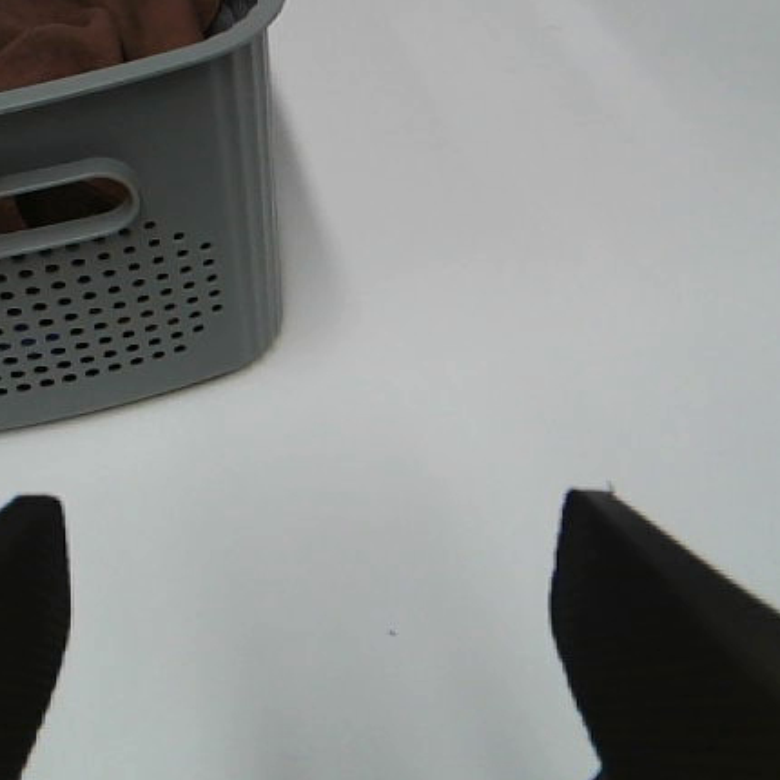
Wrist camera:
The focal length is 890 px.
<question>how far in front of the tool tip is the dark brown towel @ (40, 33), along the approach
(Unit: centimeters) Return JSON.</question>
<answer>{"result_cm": 34.5}</answer>
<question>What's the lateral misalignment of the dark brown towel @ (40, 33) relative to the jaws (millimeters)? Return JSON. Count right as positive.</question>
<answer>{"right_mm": -121}</answer>
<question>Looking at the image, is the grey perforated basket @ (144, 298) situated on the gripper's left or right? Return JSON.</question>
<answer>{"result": "left"}</answer>
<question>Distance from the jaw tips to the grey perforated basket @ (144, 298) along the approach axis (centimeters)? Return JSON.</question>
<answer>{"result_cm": 26.4}</answer>
